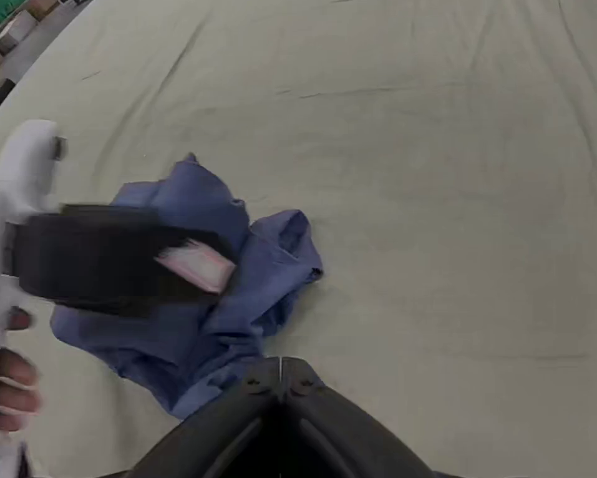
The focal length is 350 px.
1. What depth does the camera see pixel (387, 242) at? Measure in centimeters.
27.0 cm
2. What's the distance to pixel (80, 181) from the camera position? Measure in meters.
0.447 m
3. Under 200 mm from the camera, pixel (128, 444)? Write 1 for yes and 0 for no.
0
